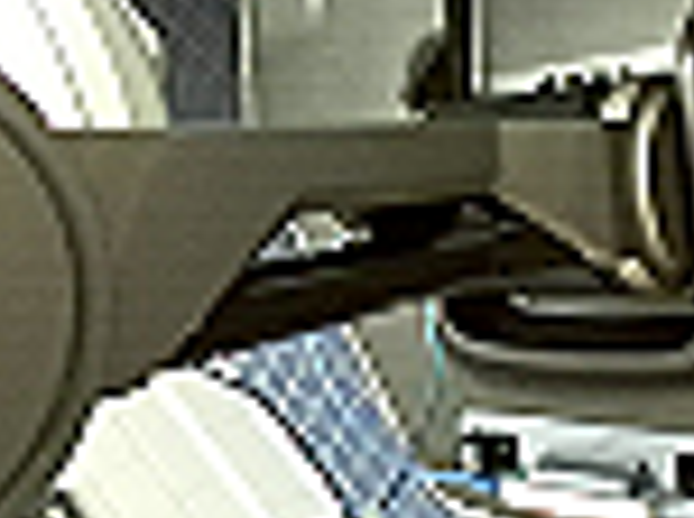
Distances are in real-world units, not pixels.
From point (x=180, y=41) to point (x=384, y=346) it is 74.9 centimeters.
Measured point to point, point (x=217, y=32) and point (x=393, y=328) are 68.6 centimeters apart.
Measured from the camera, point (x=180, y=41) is 122.7 centimeters away.
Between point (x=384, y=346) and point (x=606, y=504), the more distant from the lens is point (x=384, y=346).
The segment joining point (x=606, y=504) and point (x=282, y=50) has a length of 43.6 centimeters.
